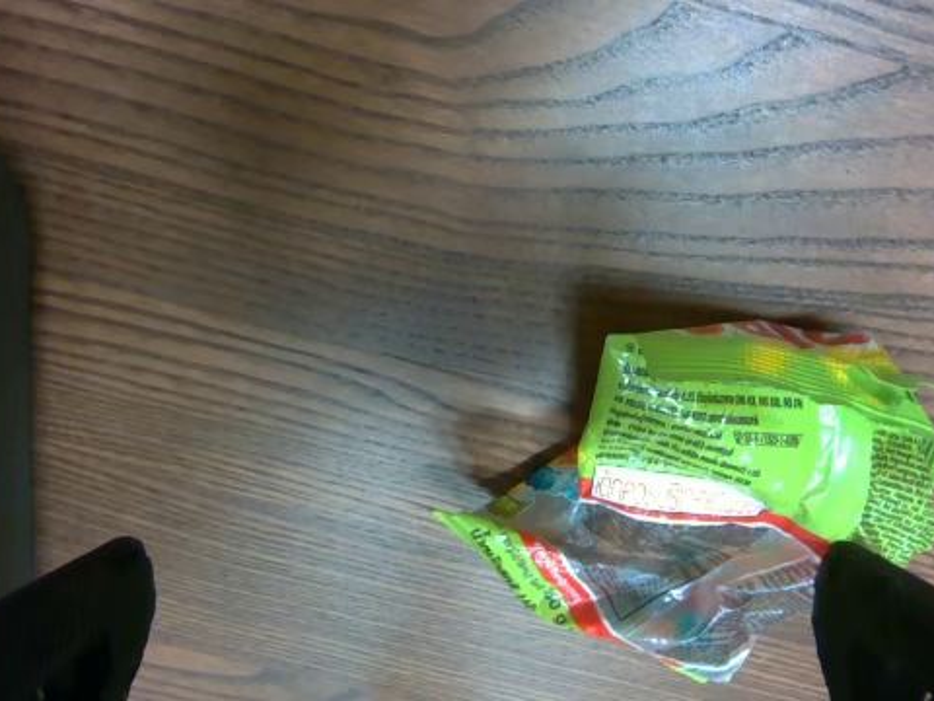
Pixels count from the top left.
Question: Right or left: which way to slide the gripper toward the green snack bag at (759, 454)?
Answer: Right, as far as I can tell.

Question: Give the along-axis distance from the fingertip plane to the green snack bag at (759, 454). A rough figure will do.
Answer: 64 millimetres ahead.

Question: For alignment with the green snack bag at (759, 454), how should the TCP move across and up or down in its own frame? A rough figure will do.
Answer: Move the gripper 74 millimetres to the right and 23 millimetres down.

